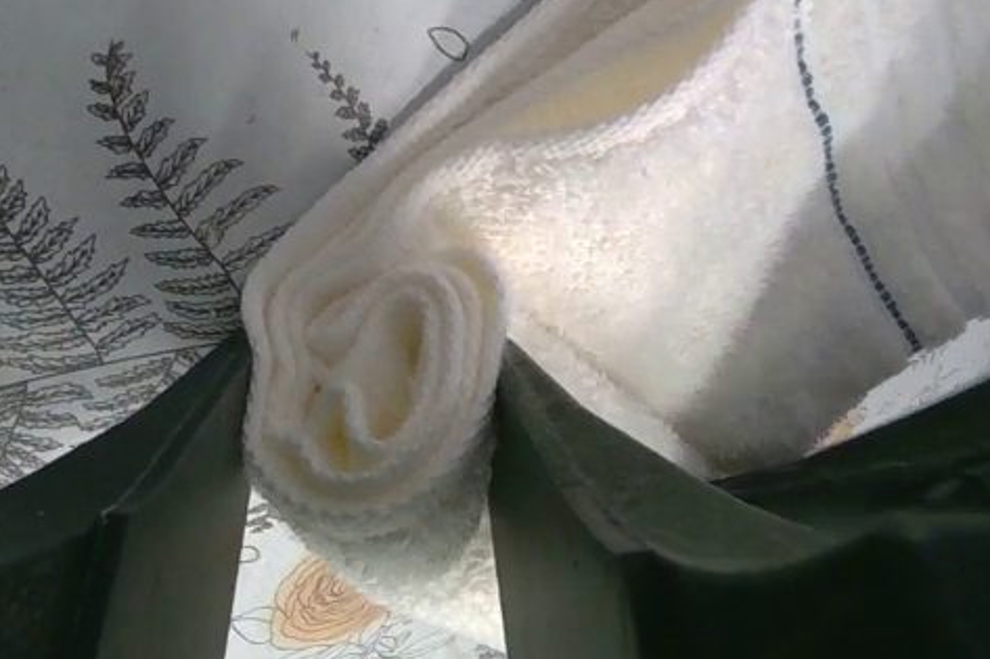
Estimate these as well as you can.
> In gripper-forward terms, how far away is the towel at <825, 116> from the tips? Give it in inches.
1.8 in
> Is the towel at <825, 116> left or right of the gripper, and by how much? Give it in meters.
right: 0.086 m
